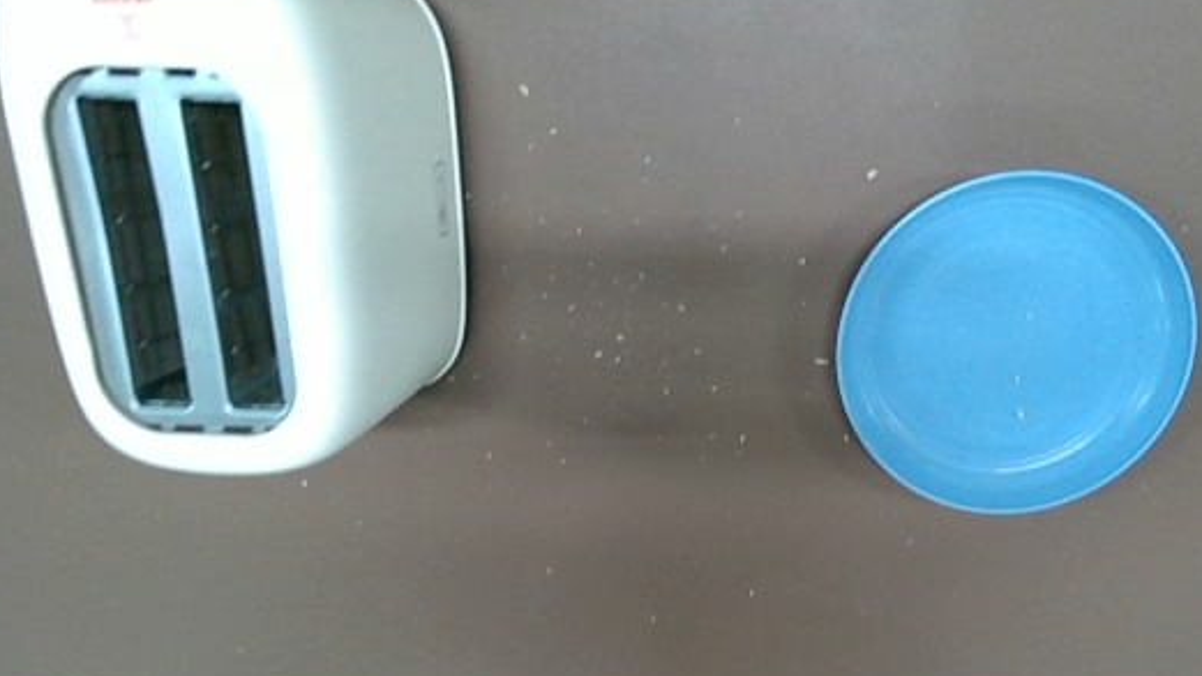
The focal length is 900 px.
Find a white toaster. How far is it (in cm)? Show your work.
Location: (347, 169)
Edges: (26, 215), (460, 172)
Span in the image = √((460 - 26)² + (215 - 172)²) = 436 px
True span ≈ 19.3 cm
Distance = focal length · true span / span in the image = 900 · 19.3 / 436 = 39.8 cm
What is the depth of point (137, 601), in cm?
60.9
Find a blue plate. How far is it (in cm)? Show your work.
Location: (1016, 340)
Edges: (836, 342), (1196, 342)
Span in the image = 1196 - 836 = 360 px
True span ≈ 19.9 cm
Distance = focal length · true span / span in the image = 900 · 19.9 / 360 = 49.8 cm
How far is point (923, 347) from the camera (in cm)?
51.4
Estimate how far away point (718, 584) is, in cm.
58.1
